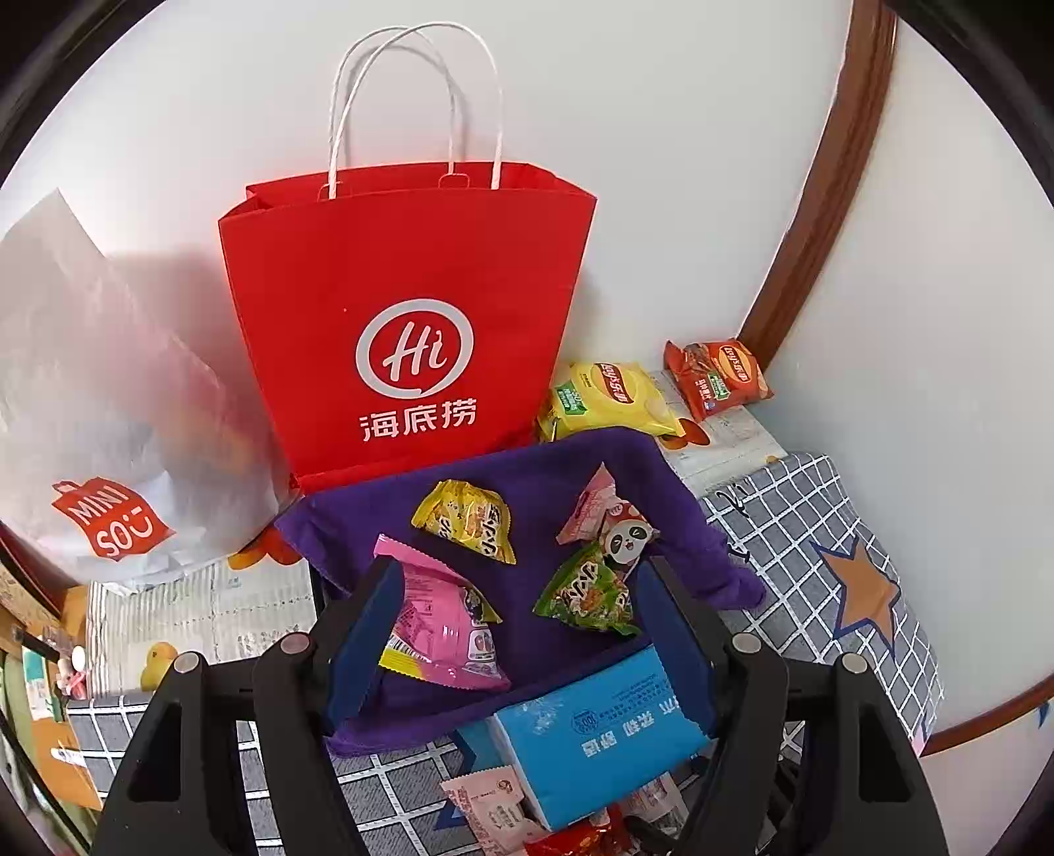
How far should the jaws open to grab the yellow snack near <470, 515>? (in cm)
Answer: 4.7 cm.
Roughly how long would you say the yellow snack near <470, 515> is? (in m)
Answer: 0.075 m.
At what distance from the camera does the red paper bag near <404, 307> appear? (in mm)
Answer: 238 mm.
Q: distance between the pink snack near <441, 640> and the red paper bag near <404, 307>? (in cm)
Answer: 21.0 cm.
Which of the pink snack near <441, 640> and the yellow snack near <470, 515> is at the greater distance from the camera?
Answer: The yellow snack.
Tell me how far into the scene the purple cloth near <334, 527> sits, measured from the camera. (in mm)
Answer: 313 mm.
